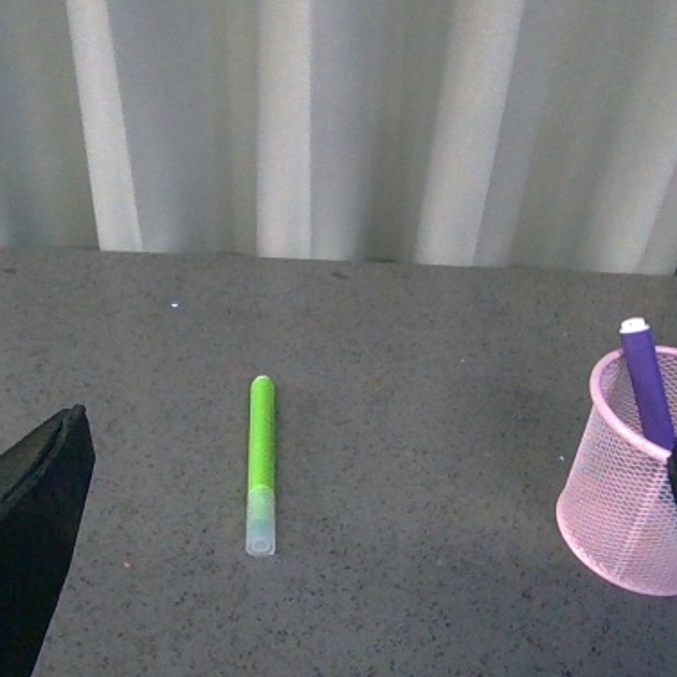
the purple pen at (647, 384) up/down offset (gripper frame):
down 0.159 m
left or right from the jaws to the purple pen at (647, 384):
right
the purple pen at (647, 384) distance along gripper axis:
0.218 m
